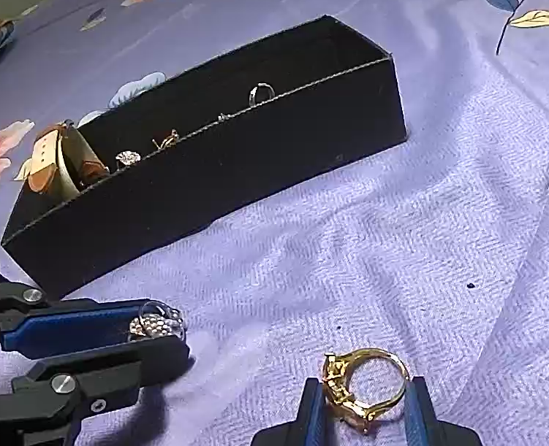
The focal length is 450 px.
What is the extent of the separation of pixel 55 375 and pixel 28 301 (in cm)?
3.4

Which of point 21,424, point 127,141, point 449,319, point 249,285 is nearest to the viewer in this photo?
point 21,424

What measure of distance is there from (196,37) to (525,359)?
0.413 metres

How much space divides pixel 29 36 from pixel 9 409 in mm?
863

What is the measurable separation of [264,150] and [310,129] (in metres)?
0.021

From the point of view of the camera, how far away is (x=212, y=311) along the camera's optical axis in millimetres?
166

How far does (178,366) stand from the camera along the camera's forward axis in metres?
0.147

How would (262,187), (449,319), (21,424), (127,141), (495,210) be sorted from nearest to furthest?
(21,424)
(449,319)
(495,210)
(262,187)
(127,141)

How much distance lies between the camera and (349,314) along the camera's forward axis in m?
0.141

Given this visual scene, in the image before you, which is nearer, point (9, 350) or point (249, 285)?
point (9, 350)

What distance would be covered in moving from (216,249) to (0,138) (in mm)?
368

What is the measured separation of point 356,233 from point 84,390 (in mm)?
110

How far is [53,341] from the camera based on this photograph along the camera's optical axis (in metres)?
0.137

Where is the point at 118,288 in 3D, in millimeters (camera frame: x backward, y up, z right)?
(-198, -28, -73)

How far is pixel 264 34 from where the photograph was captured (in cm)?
36.3

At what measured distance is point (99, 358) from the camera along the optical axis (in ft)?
0.412

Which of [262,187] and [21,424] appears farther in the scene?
[262,187]

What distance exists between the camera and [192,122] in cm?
26.8

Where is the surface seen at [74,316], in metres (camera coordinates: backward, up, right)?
(-0.140, -0.029, -0.069)

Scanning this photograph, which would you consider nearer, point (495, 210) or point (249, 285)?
point (495, 210)

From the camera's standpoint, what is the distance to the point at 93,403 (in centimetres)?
11.4

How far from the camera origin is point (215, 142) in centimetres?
18.3

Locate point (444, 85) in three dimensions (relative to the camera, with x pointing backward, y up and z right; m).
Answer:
(-0.214, 0.074, 0.084)
